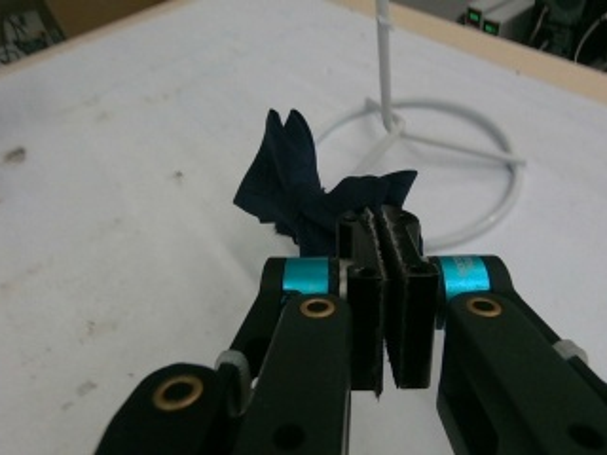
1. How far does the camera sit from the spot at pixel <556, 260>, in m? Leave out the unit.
0.19
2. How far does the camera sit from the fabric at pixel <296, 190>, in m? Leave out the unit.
0.17
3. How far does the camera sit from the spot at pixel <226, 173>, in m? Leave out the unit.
0.28
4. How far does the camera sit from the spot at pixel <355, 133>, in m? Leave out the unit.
0.29
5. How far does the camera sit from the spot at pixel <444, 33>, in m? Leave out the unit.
0.36
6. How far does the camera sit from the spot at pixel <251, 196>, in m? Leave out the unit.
0.19
